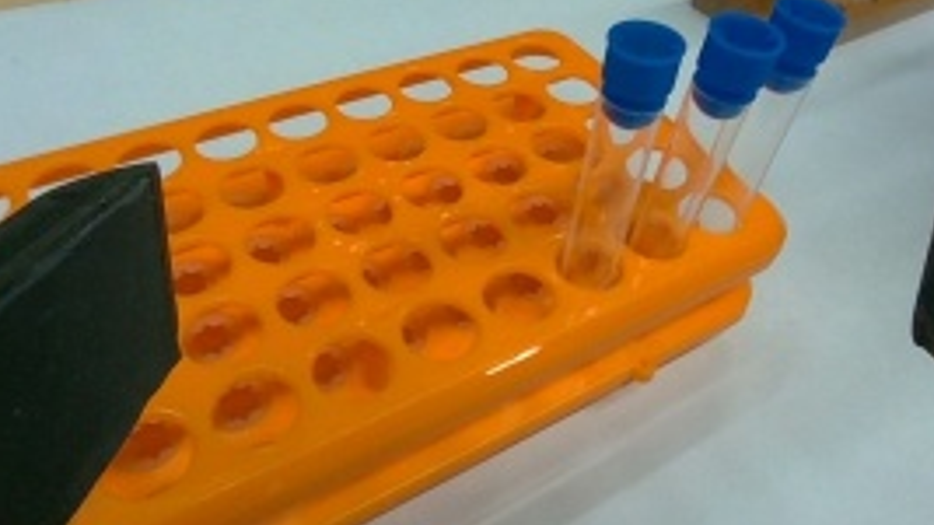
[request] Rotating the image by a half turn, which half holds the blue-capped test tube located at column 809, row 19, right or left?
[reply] left
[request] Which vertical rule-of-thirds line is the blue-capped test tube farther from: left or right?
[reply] left
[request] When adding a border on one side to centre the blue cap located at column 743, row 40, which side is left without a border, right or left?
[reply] left
